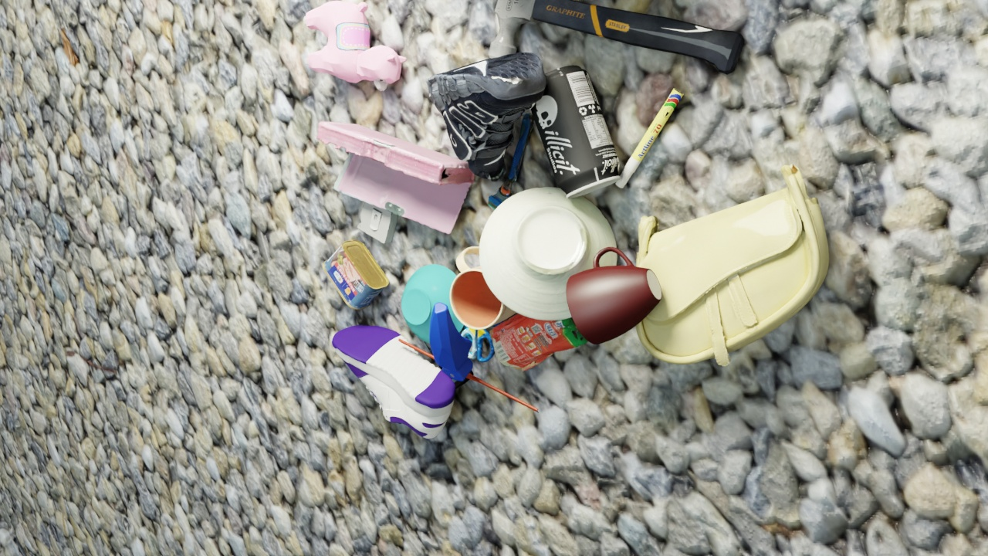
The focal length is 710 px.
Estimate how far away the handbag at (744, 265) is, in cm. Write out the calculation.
Edges: (796, 167), (652, 355)
True span ≈ 26.8 cm
Span in pixels = sqrt((796 - 652)^2 + (355 - 167)^2) = 237 px
Distance = focal length * true span / span in pixels = 710 * 26.8 / 237 = 80.3 cm
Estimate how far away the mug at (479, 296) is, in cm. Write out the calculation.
Edges: (458, 254), (496, 323)
True span ≈ 10.8 cm
Span in pixels = sqrt((496 - 458)^2 + (323 - 254)^2) = 79 px
Distance = focal length * true span / span in pixels = 710 * 10.8 / 79 = 97.1 cm
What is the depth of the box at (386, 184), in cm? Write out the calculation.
Edges: (317, 137), (467, 194)
True span ≈ 23.5 cm
Span in pixels = sqrt((467 - 317)^2 + (194 - 137)^2) = 160 px
Distance = focal length * true span / span in pixels = 710 * 23.5 / 160 = 104.3 cm
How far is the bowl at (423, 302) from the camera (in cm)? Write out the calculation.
Edges: (453, 271), (411, 330)
True span ≈ 10.8 cm
Span in pixels = sqrt((453 - 411)^2 + (330 - 271)^2) = 72 px
Distance = focal length * true span / span in pixels = 710 * 10.8 / 72 = 106.5 cm
